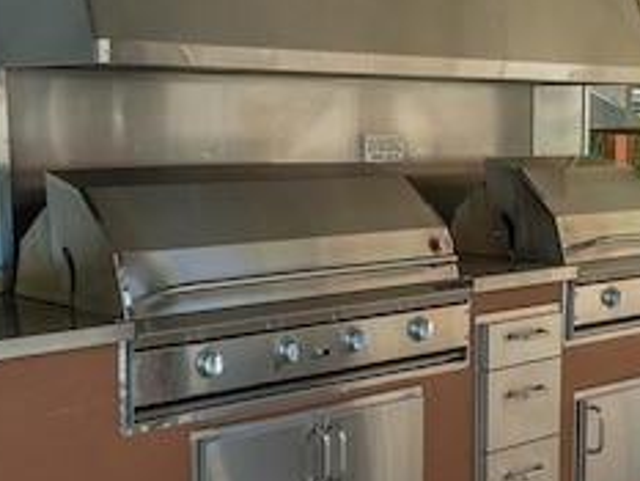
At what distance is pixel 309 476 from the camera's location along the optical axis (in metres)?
3.31

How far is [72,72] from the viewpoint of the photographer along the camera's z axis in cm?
364

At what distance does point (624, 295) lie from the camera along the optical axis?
430 cm

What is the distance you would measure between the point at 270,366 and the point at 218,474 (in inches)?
12.2

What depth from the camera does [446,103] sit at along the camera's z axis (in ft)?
15.5

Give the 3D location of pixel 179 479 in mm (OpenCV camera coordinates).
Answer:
(-354, 606, 3067)

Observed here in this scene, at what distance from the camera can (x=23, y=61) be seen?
11.0ft

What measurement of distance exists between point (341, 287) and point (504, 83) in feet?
5.76

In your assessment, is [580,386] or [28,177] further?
[580,386]

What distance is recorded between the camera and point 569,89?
5105mm

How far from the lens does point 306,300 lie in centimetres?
336

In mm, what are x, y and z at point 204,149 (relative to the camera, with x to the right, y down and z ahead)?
(-376, -295, 3972)

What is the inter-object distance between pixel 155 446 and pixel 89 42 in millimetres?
1033

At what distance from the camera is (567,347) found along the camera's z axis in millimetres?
4112

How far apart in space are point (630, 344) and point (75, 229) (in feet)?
7.12

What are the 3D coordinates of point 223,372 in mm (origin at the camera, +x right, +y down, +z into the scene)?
(-246, 339, 3108)

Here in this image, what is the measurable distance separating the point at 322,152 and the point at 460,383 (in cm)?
104

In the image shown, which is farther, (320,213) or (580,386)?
(580,386)

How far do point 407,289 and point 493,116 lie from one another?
1.48 metres

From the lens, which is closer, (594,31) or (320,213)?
(320,213)

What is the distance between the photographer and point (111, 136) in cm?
374
